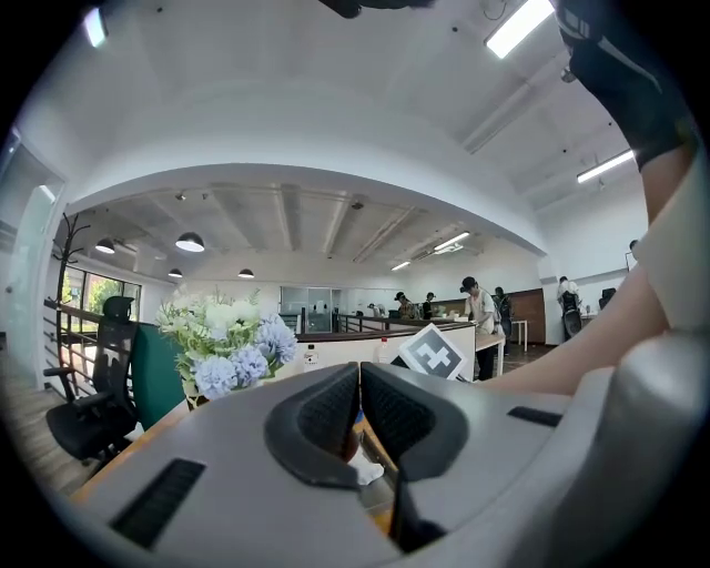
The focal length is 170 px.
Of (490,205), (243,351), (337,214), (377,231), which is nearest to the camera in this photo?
(243,351)

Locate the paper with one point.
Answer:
(367, 469)

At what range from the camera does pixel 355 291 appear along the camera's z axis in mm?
5445

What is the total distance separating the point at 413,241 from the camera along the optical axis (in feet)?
16.009

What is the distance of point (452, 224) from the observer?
384.2cm

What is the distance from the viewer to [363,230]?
4626mm

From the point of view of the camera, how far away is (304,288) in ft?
17.970

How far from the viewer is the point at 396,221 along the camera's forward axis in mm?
3900

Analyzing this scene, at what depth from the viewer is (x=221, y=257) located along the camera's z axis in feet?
15.637

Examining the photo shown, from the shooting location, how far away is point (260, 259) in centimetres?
513.7

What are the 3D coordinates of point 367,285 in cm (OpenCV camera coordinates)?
(43.6, 11.4, 554.7)

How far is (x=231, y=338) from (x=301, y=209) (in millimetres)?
4119

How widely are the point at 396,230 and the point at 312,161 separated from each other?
3569 millimetres

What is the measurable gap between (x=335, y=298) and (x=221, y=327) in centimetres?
559.6

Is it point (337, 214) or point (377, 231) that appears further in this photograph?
point (377, 231)

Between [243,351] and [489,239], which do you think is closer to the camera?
[243,351]

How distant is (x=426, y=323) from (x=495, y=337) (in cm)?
100.0

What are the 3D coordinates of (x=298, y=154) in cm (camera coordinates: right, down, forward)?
(-41.7, -95.8, 104.2)
